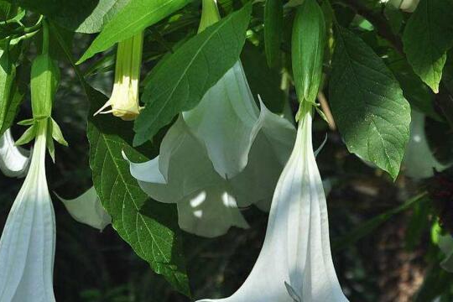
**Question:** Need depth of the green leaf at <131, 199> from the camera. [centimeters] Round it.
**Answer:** It's roughly 122 centimeters from the lens.

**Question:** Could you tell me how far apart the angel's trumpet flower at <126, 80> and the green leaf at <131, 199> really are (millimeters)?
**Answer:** That's roughly 107 millimeters.

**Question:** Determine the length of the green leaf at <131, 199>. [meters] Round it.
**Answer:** It comes to about 0.20 meters.

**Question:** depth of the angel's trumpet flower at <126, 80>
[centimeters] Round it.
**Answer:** Looks like 119 centimeters.

